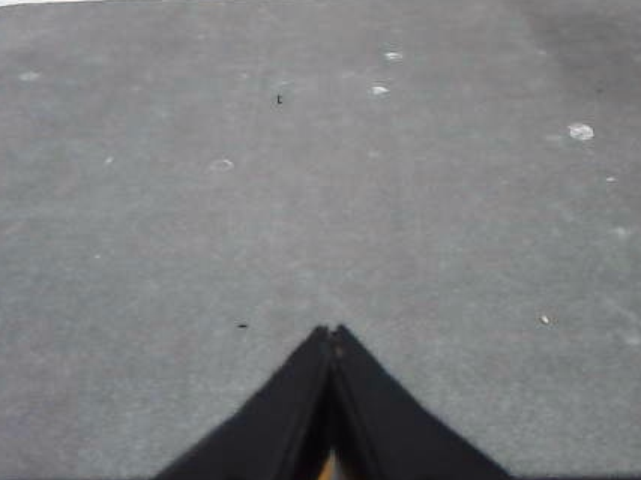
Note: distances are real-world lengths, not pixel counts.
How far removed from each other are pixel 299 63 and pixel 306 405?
0.497m

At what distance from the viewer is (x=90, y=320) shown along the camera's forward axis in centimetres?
31.9

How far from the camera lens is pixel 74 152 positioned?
454 mm

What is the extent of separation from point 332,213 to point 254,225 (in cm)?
4.4

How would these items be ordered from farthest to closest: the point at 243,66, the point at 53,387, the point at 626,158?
1. the point at 243,66
2. the point at 626,158
3. the point at 53,387

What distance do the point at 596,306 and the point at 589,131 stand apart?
17.5 centimetres

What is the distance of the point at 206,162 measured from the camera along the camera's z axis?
17.10 inches

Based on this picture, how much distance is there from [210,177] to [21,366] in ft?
0.541

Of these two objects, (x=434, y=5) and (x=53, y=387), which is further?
(x=434, y=5)

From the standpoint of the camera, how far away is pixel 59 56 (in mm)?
604

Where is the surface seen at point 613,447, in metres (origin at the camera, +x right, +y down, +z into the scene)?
(0.105, 0.075, 0.248)

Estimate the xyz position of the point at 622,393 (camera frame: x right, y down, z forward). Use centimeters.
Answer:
(11.7, 6.0, 26.8)

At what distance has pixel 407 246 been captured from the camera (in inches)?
13.85

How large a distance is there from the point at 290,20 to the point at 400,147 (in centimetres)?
27.9

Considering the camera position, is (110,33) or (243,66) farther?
(110,33)

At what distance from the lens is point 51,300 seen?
331 mm

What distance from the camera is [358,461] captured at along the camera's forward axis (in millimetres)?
93

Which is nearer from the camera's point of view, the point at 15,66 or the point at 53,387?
the point at 53,387

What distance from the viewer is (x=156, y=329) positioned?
1.023 ft

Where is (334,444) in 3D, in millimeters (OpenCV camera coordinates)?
(2, 35, 117)

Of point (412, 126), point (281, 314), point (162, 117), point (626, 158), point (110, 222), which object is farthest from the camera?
point (162, 117)

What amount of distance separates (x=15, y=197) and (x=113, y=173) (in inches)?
2.26

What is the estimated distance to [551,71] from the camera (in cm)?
52.3
